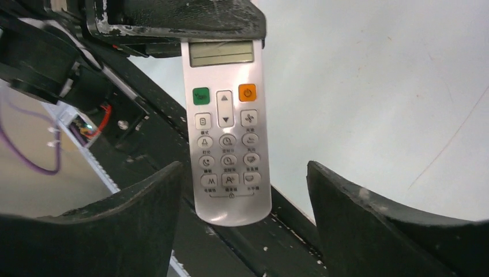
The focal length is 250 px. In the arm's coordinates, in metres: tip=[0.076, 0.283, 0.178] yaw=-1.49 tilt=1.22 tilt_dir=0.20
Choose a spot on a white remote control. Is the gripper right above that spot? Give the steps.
White remote control: at (223, 72)
Spot straight below the gripper: (245, 168)
Error right in the image ≈ -0.003 m
Error up in the image ≈ 0.047 m
Image right, in the arm's axes = (cos(yaw), sin(yaw)) = (cos(-1.49), sin(-1.49)) = (0.081, -0.997)
Image up, in the arm's axes = (-sin(yaw), cos(yaw)) = (0.997, 0.081)
Move = error right * image right + error up * image up = -0.003 * (0.081, -0.997) + 0.047 * (0.997, 0.081) = (0.047, 0.007) m
New position = tip + move = (0.076, 0.283) + (0.047, 0.007) = (0.123, 0.290) m
Length of the move = sqrt(0.047^2 + 0.007^2) = 0.048 m
Lined up (within 0.02 m)? 0.048 >= 0.02, so no
